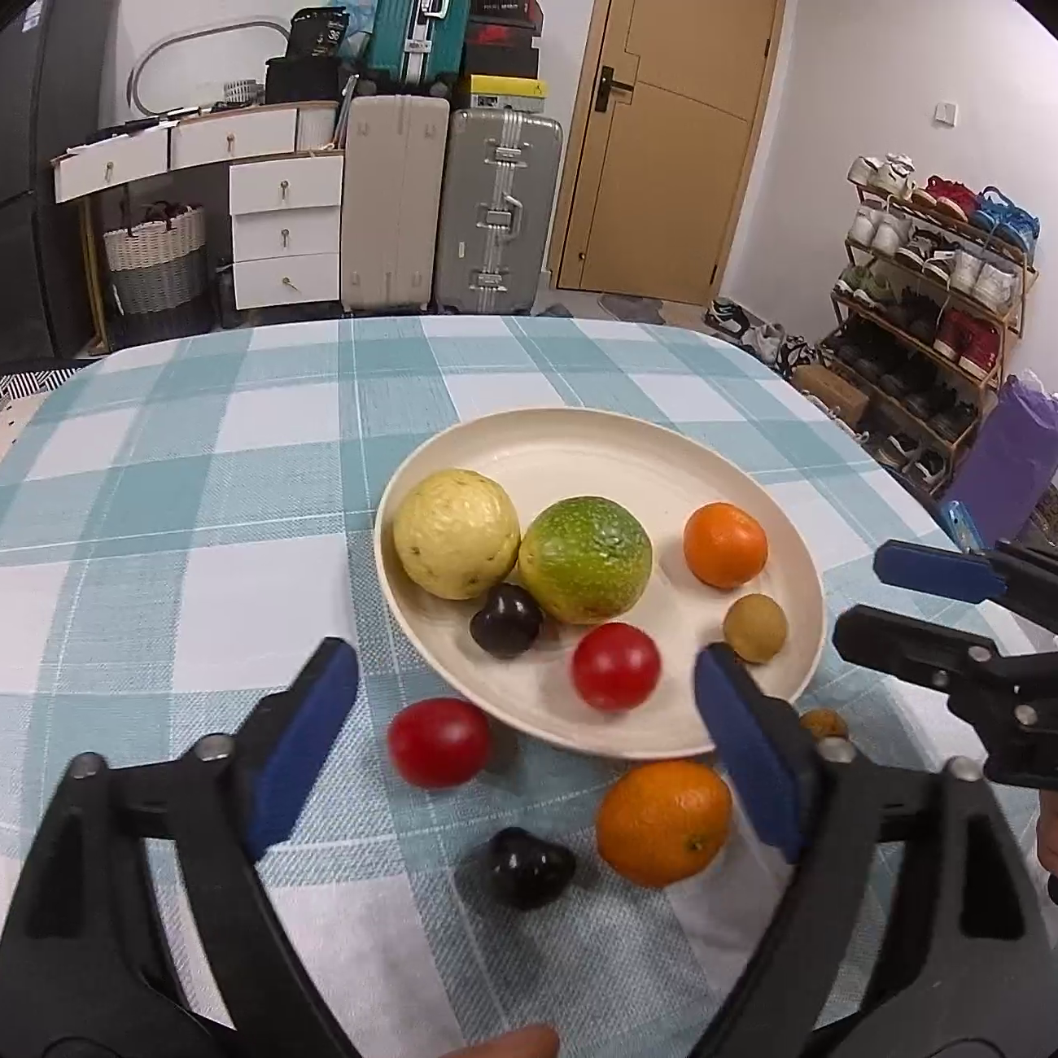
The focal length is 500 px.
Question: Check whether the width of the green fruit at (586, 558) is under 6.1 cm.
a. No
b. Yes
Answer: b

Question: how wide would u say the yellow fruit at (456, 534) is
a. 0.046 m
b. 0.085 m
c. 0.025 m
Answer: a

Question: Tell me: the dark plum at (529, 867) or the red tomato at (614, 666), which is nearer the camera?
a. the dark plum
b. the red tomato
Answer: a

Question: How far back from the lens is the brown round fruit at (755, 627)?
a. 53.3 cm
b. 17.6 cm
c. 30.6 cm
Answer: b

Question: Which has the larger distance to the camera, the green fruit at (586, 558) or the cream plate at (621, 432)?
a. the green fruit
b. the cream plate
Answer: b

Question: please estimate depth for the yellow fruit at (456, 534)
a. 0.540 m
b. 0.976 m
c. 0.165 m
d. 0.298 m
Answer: c

